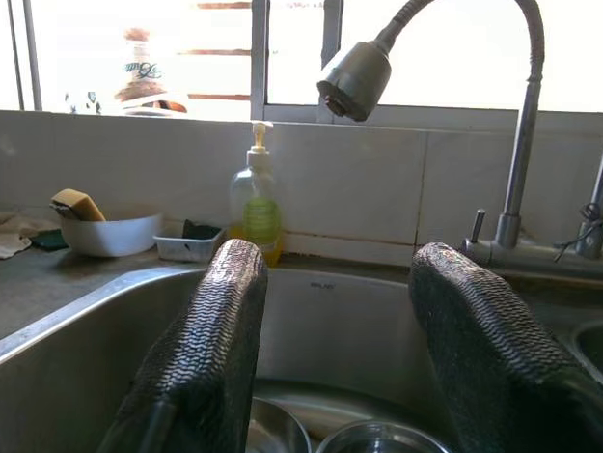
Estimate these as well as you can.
[INFO] further back: point [370, 434] or point [219, 302]: point [370, 434]
[INFO] point [427, 147] farther than point [532, 134] by: 12.1 cm
[INFO] lens-to-point [350, 15] distance: 57.3 cm
[INFO] point [227, 298] distance from lens: 7.0 cm
